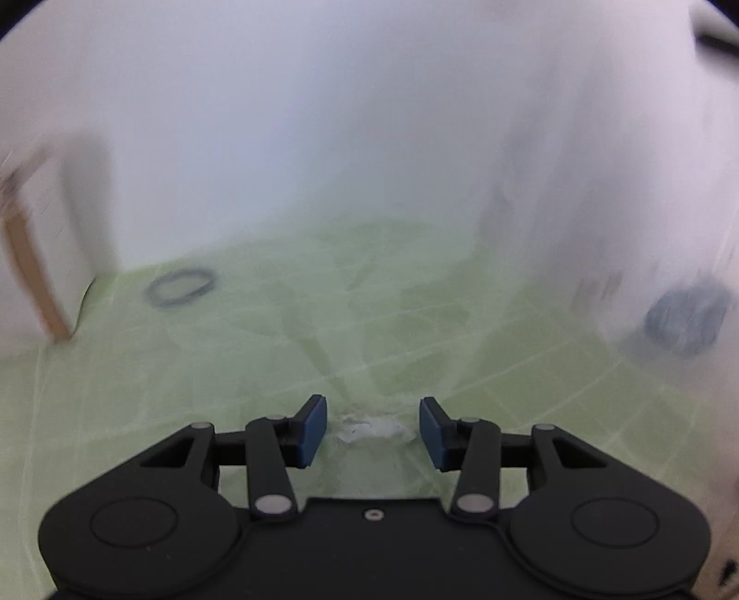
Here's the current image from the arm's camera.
Measure the straight-line distance from pixel (362, 241) to the green grid mat seen at (139, 369). Roughly is fine.
10 in
How far would I have to move to get from pixel (478, 360) to the bag seen at (370, 427) in a straight line? Roughly is fine.
4 in
Is pixel (478, 360) further away from the camera than the bag seen at (370, 427)?
yes
Tell me which of pixel (251, 321) and the green grid mat seen at (139, 369) sits nearer to the lens.
the green grid mat seen at (139, 369)
